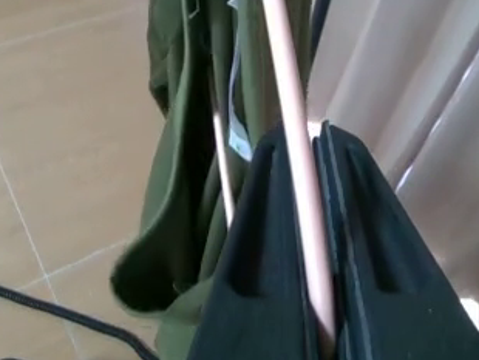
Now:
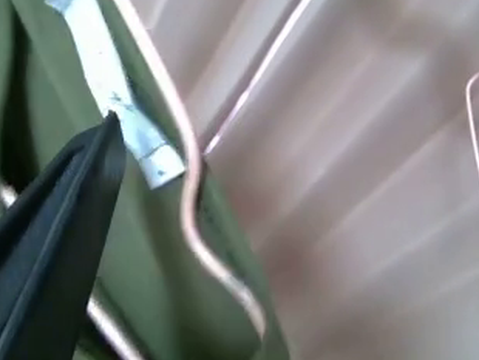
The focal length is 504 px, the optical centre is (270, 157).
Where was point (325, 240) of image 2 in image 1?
out of view
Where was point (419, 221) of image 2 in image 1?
out of view
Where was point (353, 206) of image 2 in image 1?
out of view
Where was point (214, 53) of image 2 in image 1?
[436, 33]
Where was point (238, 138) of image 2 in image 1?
[466, 117]
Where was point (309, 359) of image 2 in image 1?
out of view
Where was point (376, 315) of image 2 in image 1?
out of view
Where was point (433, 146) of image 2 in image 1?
out of view
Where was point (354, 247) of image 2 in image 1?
out of view
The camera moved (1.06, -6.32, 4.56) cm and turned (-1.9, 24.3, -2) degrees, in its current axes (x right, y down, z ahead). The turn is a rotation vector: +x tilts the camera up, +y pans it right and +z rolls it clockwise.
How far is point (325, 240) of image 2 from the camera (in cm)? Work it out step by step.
In image 1: out of view, so can't triangulate
Depth ~ 89.2 cm
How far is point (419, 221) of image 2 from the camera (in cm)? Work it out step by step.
In image 1: out of view, so can't triangulate
Depth ~ 75.1 cm
